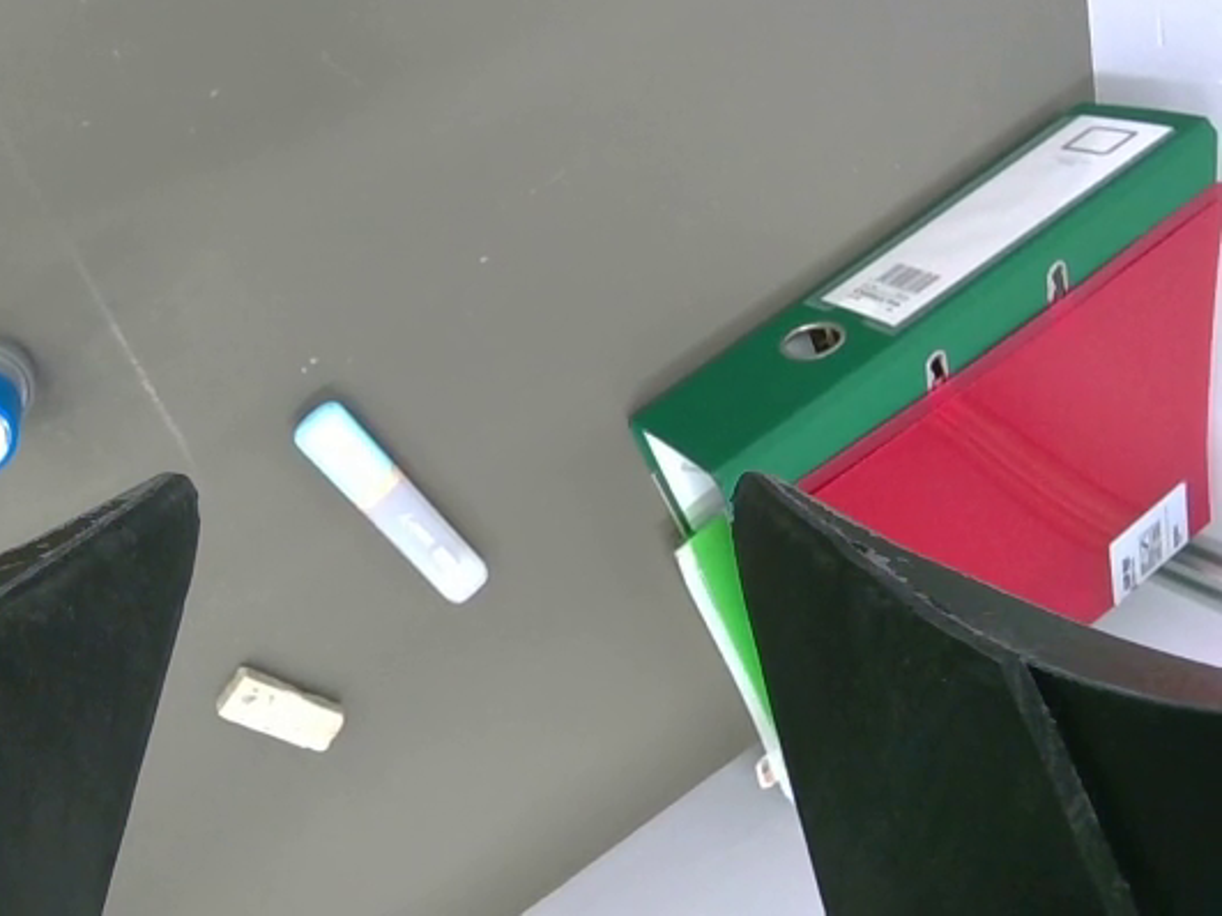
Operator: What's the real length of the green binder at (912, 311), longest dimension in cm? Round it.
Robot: 32
